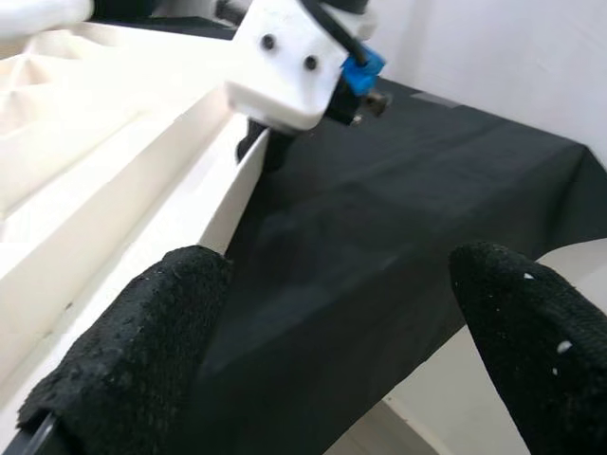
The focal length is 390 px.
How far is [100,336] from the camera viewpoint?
0.060 meters

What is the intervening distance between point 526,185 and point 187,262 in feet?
1.237

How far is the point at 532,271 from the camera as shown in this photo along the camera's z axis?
74 mm

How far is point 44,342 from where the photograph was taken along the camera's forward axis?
16.3cm

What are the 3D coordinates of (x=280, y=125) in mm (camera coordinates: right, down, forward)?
(-11, -50, 186)

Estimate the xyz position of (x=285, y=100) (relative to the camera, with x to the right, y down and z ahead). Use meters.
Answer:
(-0.007, -0.056, 0.169)

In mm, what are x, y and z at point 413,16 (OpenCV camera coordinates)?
(156, -296, 533)

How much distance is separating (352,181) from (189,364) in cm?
26.1

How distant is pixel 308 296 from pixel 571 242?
38.5 centimetres

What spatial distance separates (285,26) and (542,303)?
15.1 centimetres

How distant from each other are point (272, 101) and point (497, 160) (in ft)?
0.998

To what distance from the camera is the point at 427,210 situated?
300mm

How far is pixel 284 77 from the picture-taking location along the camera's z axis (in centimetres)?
16.9

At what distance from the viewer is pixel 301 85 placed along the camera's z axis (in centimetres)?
17.1

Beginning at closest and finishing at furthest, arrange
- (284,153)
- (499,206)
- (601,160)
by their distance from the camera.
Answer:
(284,153), (499,206), (601,160)

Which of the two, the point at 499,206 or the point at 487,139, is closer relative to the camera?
the point at 499,206

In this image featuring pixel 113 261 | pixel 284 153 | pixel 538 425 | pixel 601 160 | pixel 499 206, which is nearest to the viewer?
pixel 538 425

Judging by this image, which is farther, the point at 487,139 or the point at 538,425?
the point at 487,139

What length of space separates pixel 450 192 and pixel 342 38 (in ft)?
0.687

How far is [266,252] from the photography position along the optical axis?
237mm

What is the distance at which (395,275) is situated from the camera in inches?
9.61

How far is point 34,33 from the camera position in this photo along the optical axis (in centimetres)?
31.6

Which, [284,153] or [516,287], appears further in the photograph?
[284,153]
